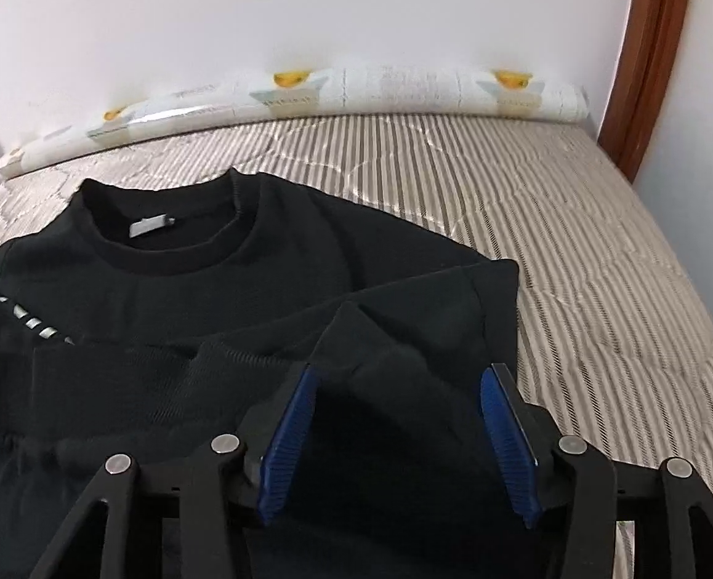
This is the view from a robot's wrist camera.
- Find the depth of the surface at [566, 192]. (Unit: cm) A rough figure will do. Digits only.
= 29
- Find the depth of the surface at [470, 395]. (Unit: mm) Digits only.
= 166
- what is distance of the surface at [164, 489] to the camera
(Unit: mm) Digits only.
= 67
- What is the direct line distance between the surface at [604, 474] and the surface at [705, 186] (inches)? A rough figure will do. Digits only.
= 18
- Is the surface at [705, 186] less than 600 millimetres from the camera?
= Yes
